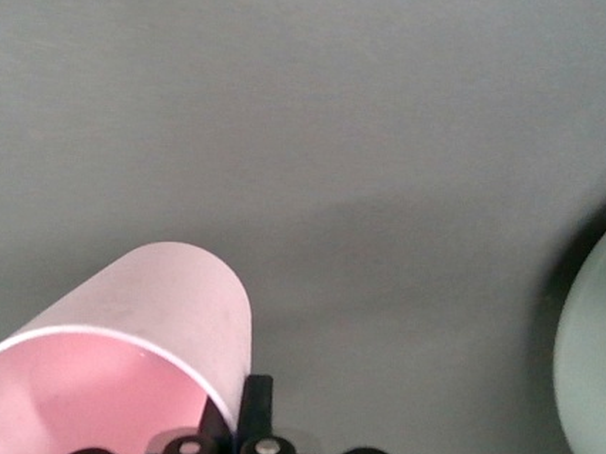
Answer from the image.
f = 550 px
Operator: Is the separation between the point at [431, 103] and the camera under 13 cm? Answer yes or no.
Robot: No.
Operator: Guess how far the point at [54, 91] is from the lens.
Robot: 28.2 cm.
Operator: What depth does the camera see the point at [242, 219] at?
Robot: 30.8 cm.
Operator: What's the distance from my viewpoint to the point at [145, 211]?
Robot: 30.2 cm.
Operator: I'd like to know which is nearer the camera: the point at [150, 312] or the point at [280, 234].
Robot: The point at [150, 312].
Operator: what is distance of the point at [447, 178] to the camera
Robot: 31.2 cm.
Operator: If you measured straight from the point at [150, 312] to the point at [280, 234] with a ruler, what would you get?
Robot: 17.7 cm.
